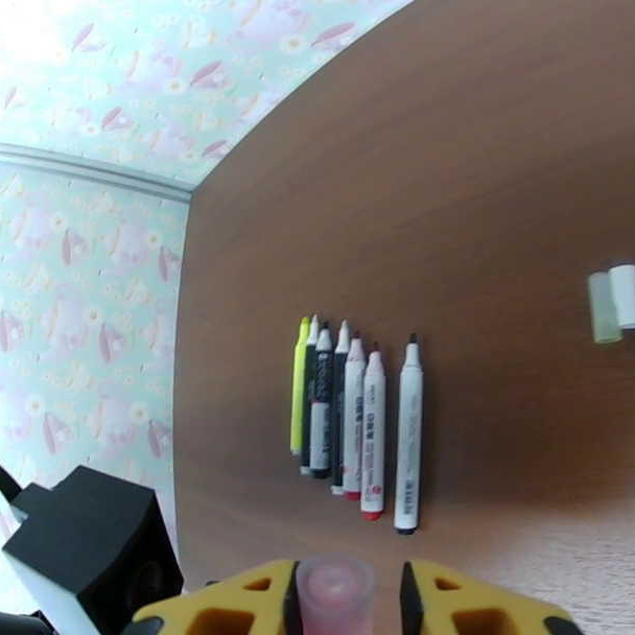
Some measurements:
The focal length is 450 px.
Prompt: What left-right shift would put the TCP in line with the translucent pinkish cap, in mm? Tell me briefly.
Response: Something like 8 mm to the left.

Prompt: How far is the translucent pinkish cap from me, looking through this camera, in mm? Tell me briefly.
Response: Looks like 82 mm.

